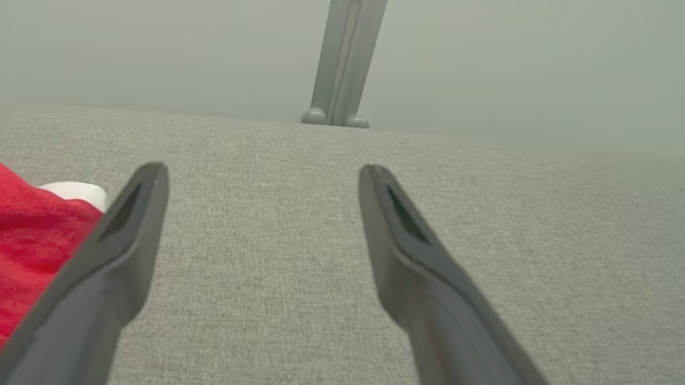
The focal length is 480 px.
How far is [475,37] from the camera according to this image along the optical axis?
75.0 centimetres

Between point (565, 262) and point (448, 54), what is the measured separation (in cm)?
48.6

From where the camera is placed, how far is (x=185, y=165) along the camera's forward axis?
0.341m

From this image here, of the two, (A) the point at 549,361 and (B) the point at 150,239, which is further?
(A) the point at 549,361

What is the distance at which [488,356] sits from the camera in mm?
71

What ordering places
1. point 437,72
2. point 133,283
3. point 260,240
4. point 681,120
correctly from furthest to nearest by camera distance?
point 681,120 > point 437,72 > point 260,240 > point 133,283

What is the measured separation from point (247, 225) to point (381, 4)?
502mm

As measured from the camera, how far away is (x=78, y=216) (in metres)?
0.211

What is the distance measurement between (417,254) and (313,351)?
17.1 centimetres

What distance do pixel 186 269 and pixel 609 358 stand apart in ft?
0.755

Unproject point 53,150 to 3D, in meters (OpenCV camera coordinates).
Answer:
(-0.215, -0.030, 0.323)

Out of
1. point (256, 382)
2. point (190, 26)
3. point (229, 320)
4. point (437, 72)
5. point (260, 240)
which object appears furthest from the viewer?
point (437, 72)

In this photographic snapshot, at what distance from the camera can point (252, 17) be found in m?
0.666

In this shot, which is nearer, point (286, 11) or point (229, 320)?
point (229, 320)

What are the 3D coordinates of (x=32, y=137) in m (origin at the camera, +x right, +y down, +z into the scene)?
(-0.242, -0.042, 0.335)

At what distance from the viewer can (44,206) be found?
0.200 metres

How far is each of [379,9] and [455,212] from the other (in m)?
0.435

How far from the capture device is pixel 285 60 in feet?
2.349

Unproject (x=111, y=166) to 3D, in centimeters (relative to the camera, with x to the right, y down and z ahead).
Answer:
(-16.6, -1.8, 32.2)

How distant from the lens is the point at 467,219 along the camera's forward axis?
36.1 cm

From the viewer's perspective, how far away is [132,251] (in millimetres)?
77

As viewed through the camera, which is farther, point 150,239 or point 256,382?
point 256,382

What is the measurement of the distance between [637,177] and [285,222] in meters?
0.367
